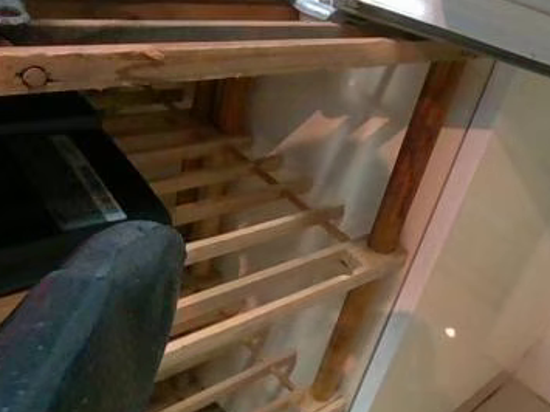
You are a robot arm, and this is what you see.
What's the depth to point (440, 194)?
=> Depth: 519 millimeters.
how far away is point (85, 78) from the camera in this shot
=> Point (85, 78) sits about 245 millimeters away.
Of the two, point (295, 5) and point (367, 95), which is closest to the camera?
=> Should be point (295, 5).
